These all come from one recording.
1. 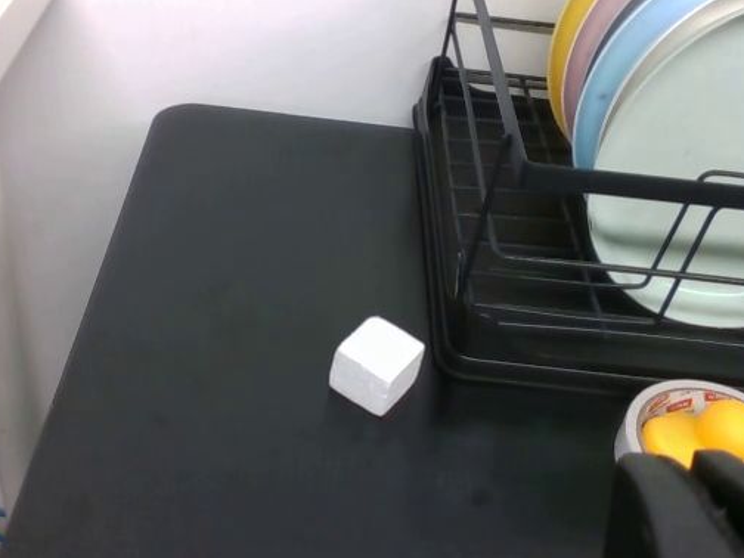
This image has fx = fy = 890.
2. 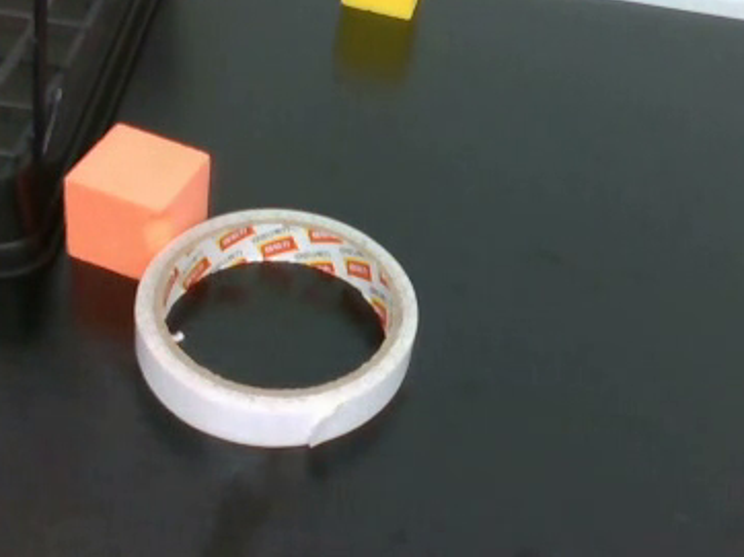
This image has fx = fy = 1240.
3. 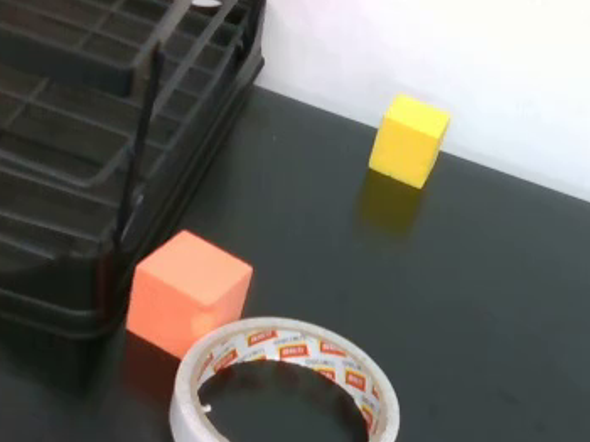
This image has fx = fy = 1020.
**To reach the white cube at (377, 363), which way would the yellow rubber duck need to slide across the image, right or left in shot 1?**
Left

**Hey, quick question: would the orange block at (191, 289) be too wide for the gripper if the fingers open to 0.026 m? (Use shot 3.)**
Yes

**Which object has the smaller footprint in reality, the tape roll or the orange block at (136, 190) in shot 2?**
The orange block

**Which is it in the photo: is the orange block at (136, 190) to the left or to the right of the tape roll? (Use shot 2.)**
Left

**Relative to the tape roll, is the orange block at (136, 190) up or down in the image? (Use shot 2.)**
Up

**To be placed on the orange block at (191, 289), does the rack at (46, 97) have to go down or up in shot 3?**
Down

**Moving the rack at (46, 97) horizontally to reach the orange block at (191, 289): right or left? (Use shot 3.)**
Right

